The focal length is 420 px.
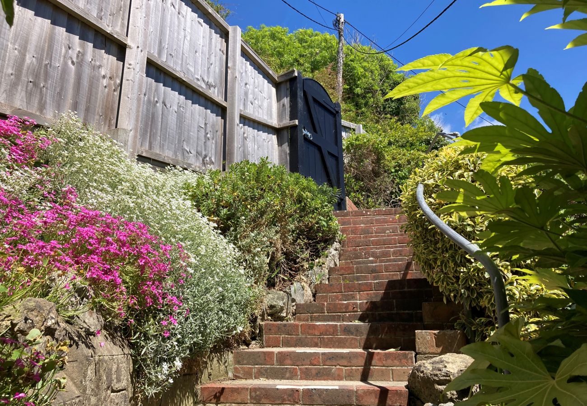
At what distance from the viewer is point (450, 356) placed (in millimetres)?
2736

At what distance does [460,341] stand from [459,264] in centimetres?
61

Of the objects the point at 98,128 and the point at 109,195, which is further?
the point at 98,128

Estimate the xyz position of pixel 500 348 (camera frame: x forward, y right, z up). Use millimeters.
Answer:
(595, 296, -208)

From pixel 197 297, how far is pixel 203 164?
10.4 feet

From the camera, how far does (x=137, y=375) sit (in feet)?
8.81

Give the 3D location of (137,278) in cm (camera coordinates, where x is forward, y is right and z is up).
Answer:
(268, -101, -48)

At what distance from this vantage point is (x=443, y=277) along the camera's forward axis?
3.40 metres

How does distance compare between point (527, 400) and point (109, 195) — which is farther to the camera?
point (109, 195)

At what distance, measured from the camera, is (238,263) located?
4.57 meters

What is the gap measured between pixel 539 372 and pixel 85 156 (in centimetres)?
387

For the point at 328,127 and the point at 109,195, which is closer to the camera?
the point at 109,195

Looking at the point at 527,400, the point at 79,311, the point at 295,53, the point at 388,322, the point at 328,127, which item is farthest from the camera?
the point at 295,53

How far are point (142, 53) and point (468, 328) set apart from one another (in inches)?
181

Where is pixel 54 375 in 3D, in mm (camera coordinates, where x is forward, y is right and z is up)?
(1826, -1050, -757)

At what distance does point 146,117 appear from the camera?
202 inches

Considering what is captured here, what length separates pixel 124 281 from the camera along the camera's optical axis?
261 centimetres

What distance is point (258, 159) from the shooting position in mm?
7328

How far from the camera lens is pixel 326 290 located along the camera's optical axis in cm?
547

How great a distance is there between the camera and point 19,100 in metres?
3.65

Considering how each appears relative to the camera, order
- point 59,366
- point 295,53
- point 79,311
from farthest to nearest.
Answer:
point 295,53, point 79,311, point 59,366

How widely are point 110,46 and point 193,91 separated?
1.50 m

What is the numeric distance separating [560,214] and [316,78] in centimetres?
1986
